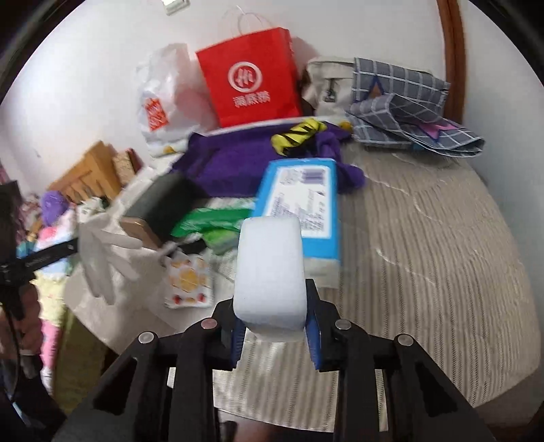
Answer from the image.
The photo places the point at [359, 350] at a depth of 62 millimetres.
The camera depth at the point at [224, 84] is 437 millimetres.
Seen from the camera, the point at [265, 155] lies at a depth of 403 millimetres.
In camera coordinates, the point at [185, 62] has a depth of 404 millimetres.
